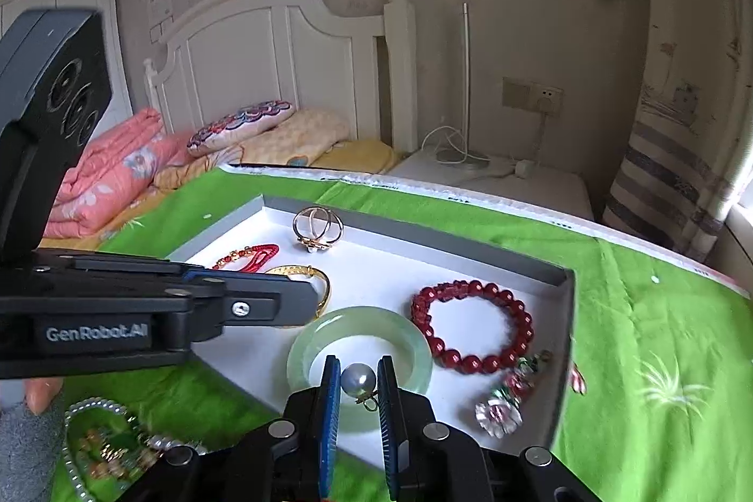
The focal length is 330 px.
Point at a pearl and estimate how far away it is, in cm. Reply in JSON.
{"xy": [357, 378], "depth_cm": 11.6}
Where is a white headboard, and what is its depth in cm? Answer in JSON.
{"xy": [262, 39], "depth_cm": 94.0}
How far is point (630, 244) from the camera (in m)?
0.265
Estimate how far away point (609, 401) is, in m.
0.147
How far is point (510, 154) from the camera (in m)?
0.858
